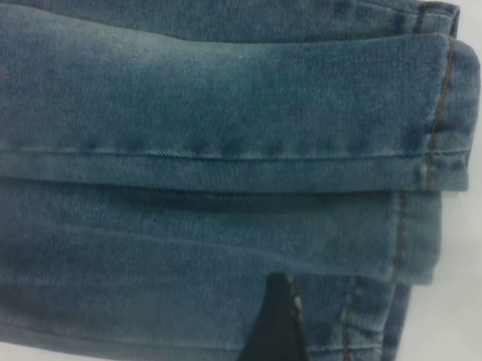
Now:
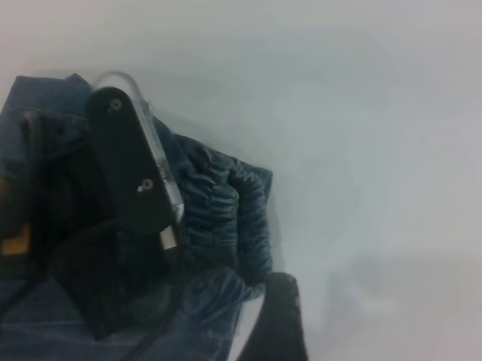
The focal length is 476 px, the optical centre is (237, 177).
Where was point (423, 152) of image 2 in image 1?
out of view
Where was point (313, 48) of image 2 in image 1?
out of view
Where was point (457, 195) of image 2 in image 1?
out of view
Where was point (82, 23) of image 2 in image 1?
out of view
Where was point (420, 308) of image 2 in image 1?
out of view
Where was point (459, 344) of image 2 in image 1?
out of view
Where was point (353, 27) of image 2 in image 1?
out of view
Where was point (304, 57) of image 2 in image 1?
out of view
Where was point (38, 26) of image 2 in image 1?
out of view
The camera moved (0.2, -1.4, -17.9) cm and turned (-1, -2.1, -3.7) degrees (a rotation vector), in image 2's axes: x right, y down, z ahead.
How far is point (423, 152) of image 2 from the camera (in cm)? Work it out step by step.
Same point in image 1: out of view, so can't triangulate
Depth ~ 40.6 cm
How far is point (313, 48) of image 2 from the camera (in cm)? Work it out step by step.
Same point in image 1: out of view, so can't triangulate
Depth ~ 43.6 cm
